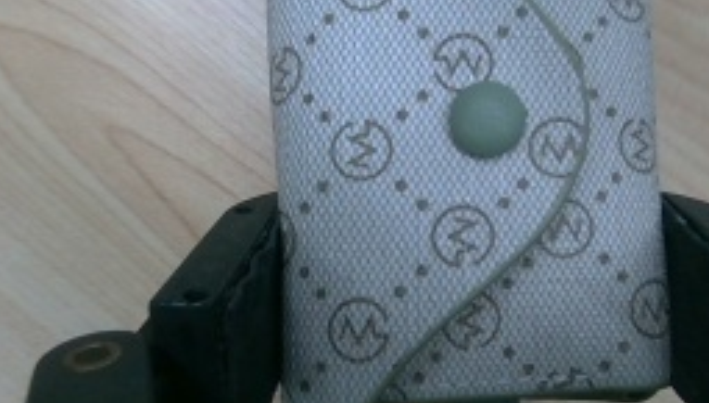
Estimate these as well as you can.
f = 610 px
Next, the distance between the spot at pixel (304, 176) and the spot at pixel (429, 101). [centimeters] 2.0 cm.
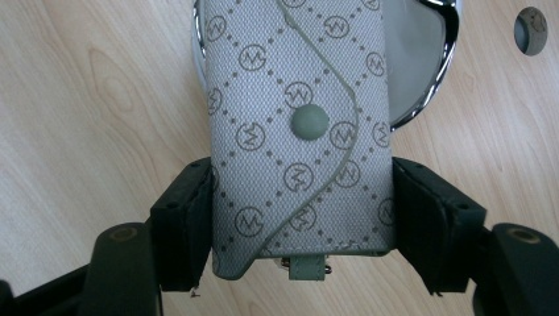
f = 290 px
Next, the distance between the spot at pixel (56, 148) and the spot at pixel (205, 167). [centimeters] 15.4 cm.
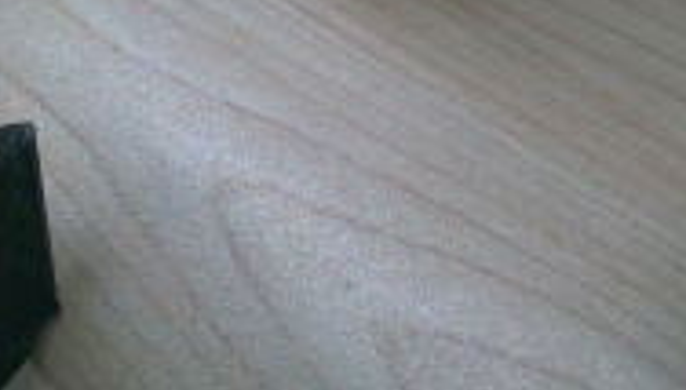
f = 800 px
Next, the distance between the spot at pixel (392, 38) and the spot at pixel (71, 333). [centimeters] 5.6 cm.
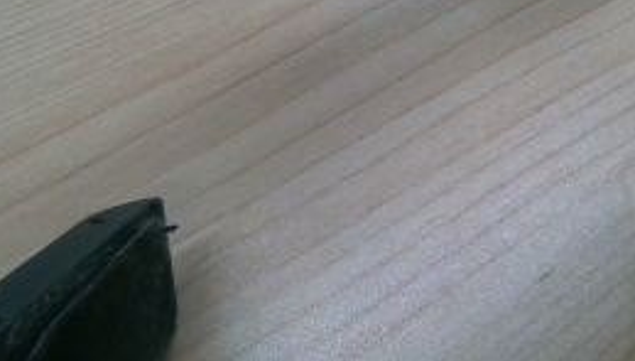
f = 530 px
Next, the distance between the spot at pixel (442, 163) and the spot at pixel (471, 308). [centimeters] 3.0 cm.
